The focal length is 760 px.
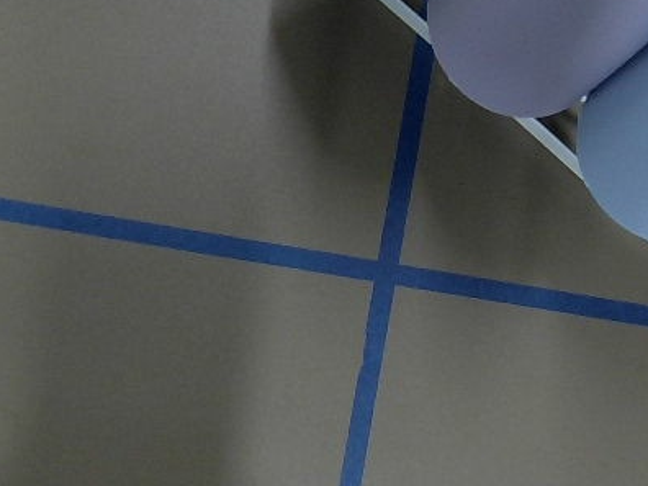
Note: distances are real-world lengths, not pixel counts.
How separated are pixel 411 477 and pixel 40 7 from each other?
0.275m

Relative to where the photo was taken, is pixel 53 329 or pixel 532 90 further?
pixel 53 329

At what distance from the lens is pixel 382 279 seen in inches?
13.89

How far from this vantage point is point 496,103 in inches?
11.54

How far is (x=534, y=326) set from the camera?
350mm

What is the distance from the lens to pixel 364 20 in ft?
1.190

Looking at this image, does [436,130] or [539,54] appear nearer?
[539,54]

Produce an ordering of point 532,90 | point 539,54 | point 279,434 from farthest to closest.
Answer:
point 279,434 → point 532,90 → point 539,54

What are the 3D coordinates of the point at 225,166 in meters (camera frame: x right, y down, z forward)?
(-0.045, -0.035, 0.358)

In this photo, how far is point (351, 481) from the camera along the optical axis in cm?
34.5

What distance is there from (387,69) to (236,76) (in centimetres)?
7.0

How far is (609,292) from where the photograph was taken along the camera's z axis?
0.351 metres

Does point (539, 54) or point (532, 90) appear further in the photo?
point (532, 90)

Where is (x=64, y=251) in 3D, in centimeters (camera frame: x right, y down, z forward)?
(-11.8, 0.4, 35.5)

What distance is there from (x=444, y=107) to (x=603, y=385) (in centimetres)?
15.2

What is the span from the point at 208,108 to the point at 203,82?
12 mm

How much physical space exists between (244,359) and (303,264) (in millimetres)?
52

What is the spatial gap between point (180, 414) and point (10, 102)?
162mm

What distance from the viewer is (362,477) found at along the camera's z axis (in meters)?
0.345

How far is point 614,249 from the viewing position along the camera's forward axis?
35.2 cm

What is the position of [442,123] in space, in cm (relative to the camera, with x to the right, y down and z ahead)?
(5.6, -5.6, 35.8)

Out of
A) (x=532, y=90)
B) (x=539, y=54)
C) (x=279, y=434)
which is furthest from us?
(x=279, y=434)

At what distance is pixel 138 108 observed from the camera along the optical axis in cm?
36.0
